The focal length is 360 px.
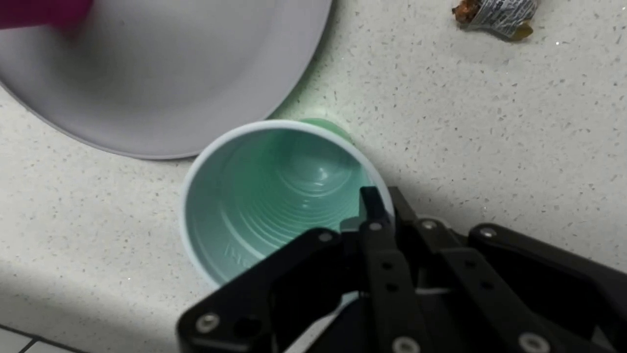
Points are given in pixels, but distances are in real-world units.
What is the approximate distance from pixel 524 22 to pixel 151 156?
257mm

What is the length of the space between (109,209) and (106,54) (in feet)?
0.41

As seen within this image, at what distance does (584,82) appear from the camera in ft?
0.74

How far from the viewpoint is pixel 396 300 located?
3.22 inches

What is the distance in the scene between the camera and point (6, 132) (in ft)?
0.94

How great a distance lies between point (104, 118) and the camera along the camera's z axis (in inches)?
10.36

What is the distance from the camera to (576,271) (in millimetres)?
100

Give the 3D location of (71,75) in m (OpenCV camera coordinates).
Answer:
(-0.177, -0.070, 0.258)

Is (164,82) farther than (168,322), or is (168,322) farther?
(168,322)

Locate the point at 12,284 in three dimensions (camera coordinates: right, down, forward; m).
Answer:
(-0.290, 0.107, 0.340)

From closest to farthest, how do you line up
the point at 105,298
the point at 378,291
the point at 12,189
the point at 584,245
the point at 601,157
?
the point at 378,291 → the point at 601,157 → the point at 584,245 → the point at 12,189 → the point at 105,298

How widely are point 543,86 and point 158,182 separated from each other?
0.28m

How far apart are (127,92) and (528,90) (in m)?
0.28

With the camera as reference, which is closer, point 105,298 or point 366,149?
point 366,149

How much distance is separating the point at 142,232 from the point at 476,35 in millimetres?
294

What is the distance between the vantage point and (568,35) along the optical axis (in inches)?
8.62

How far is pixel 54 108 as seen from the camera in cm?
26.1

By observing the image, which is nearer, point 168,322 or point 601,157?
point 601,157

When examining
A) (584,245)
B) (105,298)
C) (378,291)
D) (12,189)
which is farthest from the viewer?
(105,298)

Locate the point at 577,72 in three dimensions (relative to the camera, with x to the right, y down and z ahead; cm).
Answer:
(16.4, -6.3, 22.5)

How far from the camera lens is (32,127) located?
28.1 cm

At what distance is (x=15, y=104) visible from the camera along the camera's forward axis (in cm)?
27.6

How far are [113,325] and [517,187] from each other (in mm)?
376
